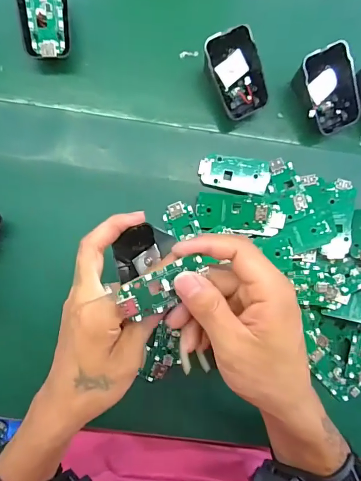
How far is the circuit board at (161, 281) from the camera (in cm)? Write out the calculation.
Edge pixels: (118, 305), (212, 263)
Physical span ≈ 6.8 cm
Span in the image = sqrt((212 - 118)^2 + (305 - 263)^2) = 103 px
Focal length ≈ 370 px
Depth = focal length * physical span / span in the image = 370 * 6.8 / 103 = 24.4 cm
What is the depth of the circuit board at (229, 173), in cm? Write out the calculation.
Edge pixels: (198, 170), (270, 179)
Physical span ≈ 6.8 cm
Span in the image = sqrt((270 - 198)^2 + (179 - 170)^2) = 73 px
Depth = focal length * physical span / span in the image = 370 * 6.8 / 73 = 34.5 cm
